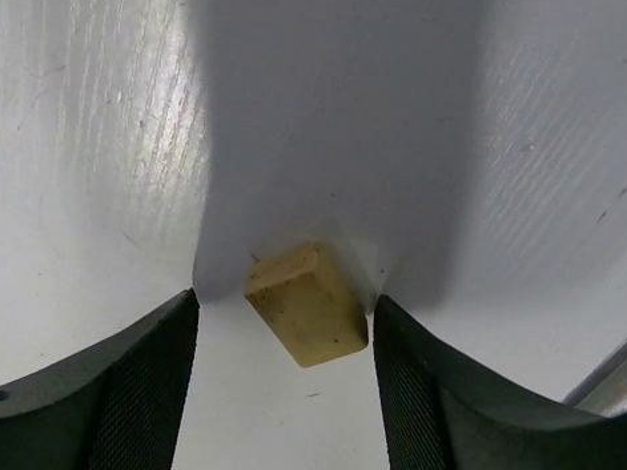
What depth would a depth sensor at the camera report for pixel 486,256 (cm)? Digits only.
13.9
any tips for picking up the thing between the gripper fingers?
line the fingers up with two opposite flat sides and squeeze gently.
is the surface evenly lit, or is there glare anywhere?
there's some glare at upper left
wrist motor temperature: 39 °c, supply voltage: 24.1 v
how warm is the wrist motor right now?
39 °c
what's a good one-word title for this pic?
block
